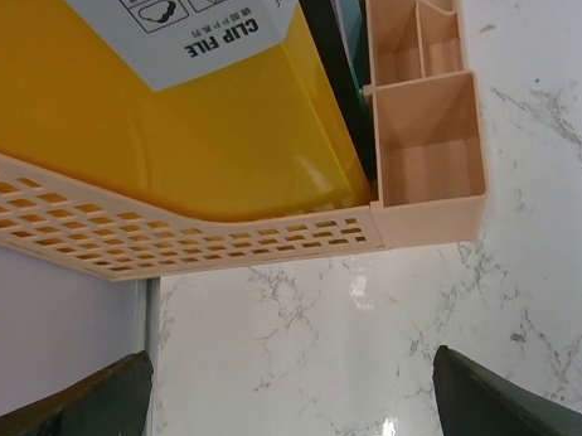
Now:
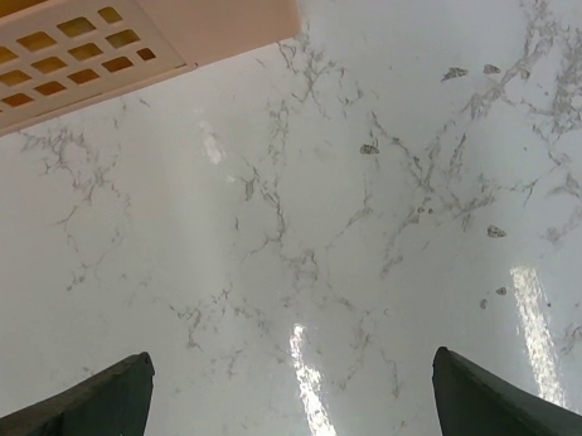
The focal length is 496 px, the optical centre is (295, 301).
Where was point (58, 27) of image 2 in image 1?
[314, 223]
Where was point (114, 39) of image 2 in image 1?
[344, 230]
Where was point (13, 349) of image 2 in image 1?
[202, 425]
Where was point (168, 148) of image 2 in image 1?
[356, 302]
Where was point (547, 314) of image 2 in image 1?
out of view
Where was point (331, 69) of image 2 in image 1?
[497, 271]
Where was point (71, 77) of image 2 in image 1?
[303, 244]
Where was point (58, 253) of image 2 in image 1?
[255, 361]
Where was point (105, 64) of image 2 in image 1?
[329, 241]
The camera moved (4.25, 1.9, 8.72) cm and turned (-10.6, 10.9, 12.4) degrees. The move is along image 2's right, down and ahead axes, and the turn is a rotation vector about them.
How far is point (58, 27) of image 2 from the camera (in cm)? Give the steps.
In image 1: (314, 223)
Lens distortion: small
Corrected for the turn = (314, 223) rotated by (10.6, -10.9, -12.4) degrees = (189, 132)
Disparity in x = 189 - 58 = 131 px
Pixels from centre = 189 - 295 = -106 px
Depth = (focal length * move right - pixels from centre * move ahead) / disparity = (496 * 4.25 - (-106) * 8.72) / 131 = (2108 - (-924.32)) / 131 = 3032.32 / 131 = 23.1 cm
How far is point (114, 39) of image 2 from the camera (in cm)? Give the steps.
In image 1: (344, 230)
Lens distortion: small
Corrected for the turn = (344, 230) rotated by (10.6, -10.9, -12.4) degrees = (222, 134)
Disparity in x = 222 - 114 = 108 px
Pixels from centre = 222 - 295 = -73 px
Depth = (focal length * move right - pixels from centre * move ahead) / disparity = (496 * 4.25 - (-73) * 8.72) / 108 = (2108 - (-636.56)) / 108 = 2744.56 / 108 = 25.4 cm
